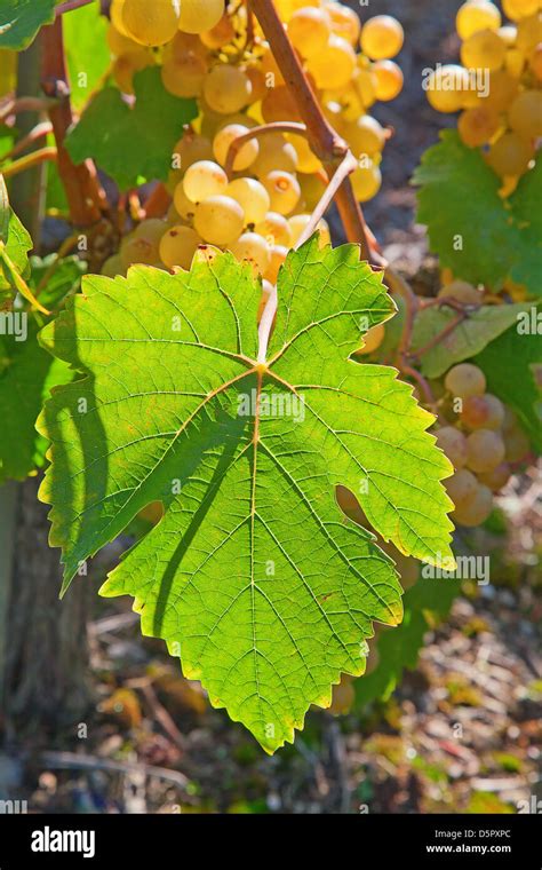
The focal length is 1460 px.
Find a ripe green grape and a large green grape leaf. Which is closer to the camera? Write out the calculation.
Ripe green grape: pixel (333, 64), depth ~ 52.3 cm
Large green grape leaf: pixel (245, 473), depth ~ 42.7 cm
Compare the depths: 42.7 < 52.3
Answer: large green grape leaf
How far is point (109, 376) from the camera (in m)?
0.417
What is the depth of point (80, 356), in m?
0.417
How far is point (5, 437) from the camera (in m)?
0.505
